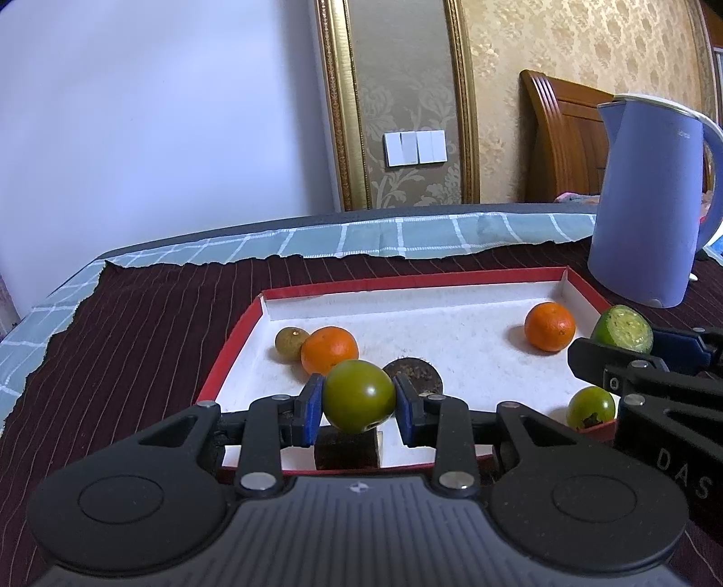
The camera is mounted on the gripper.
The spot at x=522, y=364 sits 0.24 m from the camera.
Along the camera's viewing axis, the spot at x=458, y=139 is 0.84 m out.
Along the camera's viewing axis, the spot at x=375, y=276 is 0.40 m out.
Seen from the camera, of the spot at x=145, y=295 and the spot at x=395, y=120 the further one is the spot at x=395, y=120.
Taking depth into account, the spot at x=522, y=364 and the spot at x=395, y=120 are 0.75 m apart.
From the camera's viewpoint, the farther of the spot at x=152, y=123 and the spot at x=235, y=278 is the spot at x=152, y=123.
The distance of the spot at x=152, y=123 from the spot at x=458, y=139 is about 0.85 m.
